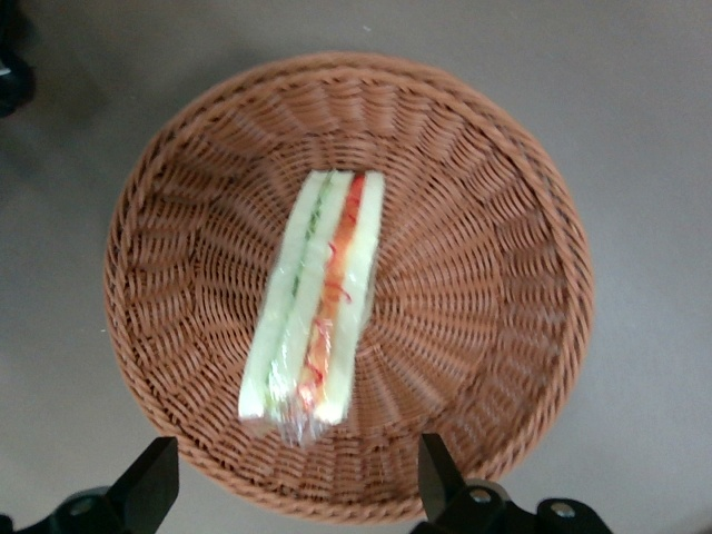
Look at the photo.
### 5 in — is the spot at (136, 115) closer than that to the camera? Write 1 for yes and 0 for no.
0

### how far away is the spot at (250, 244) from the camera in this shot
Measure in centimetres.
29.3

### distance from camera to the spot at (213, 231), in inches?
11.5

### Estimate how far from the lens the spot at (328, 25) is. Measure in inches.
10.8

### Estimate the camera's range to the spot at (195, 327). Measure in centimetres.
30.9

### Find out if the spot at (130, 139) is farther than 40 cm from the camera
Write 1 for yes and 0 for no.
0

